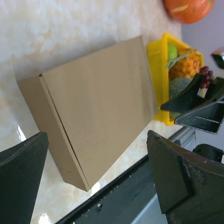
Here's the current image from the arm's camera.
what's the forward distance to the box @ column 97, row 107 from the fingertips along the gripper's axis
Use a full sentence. To be level with the box @ column 97, row 107, the gripper must still advance 10.6 centimeters.
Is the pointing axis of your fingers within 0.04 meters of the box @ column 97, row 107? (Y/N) N.
